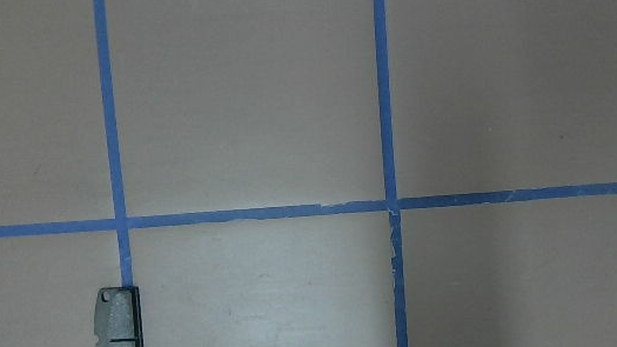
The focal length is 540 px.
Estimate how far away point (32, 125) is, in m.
0.474
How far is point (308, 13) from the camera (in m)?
0.468
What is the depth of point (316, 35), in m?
0.469
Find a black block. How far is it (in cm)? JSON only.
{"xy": [120, 334], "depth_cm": 47.7}
